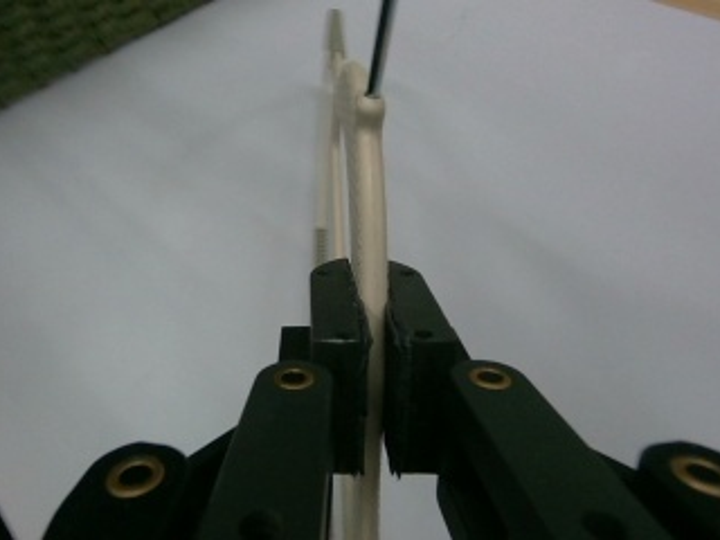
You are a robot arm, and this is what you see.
Looking at this photo, what's the depth of point [104, 79] (centimetres)?
Answer:
33.5
quick q: point [419, 439] farther from cam than point [689, 214]? Reply YES or NO.
Answer:
NO
Need depth of point [7, 253] from the camera. (Unit: centimetres)
Answer:
24.7
Which is further into the scene, point [403, 417] or point [178, 201]?
Answer:
point [178, 201]
What's the length of the vector from point [178, 201] to point [419, 439] (centimetres)?
Answer:
22.7
Quick one: depth of point [471, 147] (centimetres)?
Answer:
28.8
